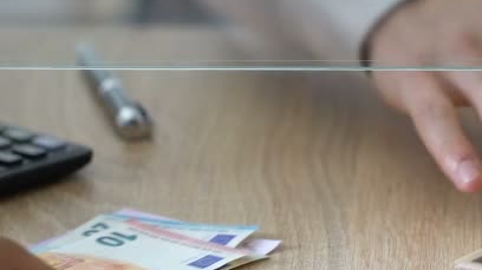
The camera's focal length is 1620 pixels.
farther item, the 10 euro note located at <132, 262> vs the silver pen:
the silver pen
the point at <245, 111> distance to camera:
106 cm
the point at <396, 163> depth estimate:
95 cm
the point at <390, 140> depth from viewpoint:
99 cm
